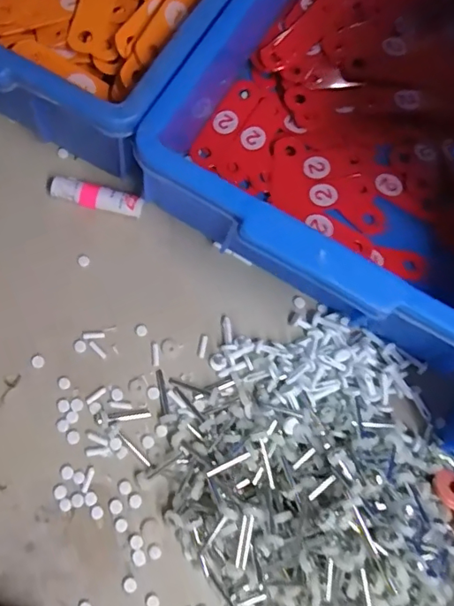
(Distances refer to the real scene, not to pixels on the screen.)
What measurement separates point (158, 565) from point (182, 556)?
15 millimetres

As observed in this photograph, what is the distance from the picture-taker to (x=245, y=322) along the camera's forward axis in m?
0.365

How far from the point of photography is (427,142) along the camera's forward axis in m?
0.402

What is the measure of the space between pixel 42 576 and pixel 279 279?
0.237 meters

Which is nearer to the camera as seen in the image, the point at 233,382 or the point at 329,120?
the point at 233,382

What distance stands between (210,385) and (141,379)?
0.046 meters

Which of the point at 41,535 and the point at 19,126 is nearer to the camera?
the point at 41,535

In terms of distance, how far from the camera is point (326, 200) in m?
0.385

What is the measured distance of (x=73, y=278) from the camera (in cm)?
35.1

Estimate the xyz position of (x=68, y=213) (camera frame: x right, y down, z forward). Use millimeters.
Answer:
(-114, -66, 355)

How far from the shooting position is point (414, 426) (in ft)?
1.209

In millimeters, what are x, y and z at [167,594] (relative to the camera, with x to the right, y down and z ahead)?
(-38, 168, 324)

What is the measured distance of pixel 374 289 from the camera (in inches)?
11.10

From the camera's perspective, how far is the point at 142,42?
305 millimetres

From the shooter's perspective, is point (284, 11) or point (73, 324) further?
point (284, 11)

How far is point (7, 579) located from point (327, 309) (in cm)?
26.0

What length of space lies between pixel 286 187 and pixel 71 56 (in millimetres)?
176

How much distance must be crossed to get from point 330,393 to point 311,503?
0.070m

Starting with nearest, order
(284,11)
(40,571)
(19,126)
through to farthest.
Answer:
(40,571)
(19,126)
(284,11)

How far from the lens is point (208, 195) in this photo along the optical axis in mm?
280

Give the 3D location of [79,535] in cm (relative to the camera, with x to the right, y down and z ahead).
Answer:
(-9.1, 13.7, 32.0)

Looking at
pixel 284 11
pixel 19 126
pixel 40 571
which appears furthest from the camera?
pixel 284 11

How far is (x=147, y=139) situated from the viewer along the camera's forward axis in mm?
277
